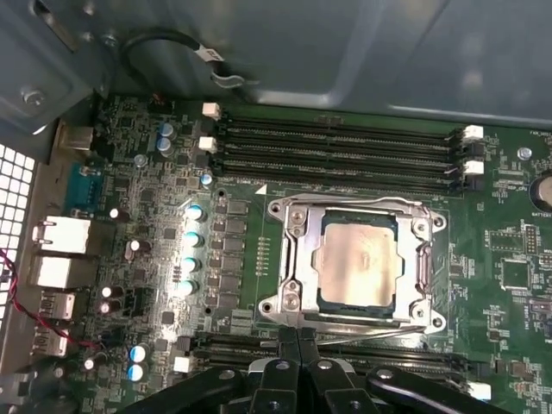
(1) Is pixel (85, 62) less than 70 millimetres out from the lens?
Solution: no
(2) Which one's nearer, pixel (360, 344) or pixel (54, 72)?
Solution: Pixel (54, 72) is in front.
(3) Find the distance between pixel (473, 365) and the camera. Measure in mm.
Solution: Roughly 169 millimetres.
